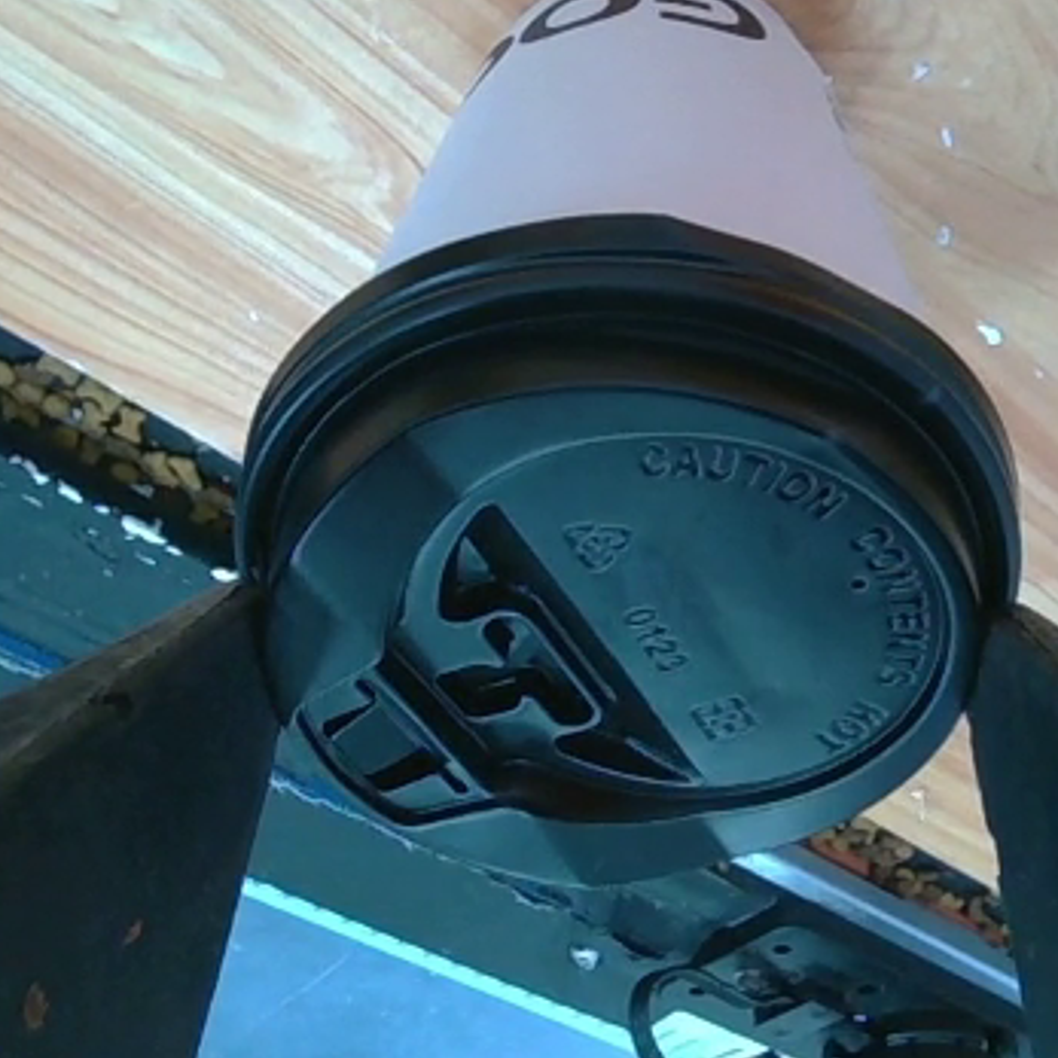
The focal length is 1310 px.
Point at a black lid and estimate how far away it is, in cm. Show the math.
Location: (626, 507)
Opposite edges: (270, 614), (1009, 466)
Size in the image = sqrt((1009 - 270)**2 + (614 - 466)**2) = 754 px
Real size ~ 7.9 cm
Depth = focal length * real size / size in the image = 1310 * 7.9 / 754 = 13.7 cm
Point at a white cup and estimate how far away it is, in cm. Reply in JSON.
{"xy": [644, 108], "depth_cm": 16.3}
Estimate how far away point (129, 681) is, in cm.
11.0
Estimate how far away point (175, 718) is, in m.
0.12
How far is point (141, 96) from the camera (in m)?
0.24
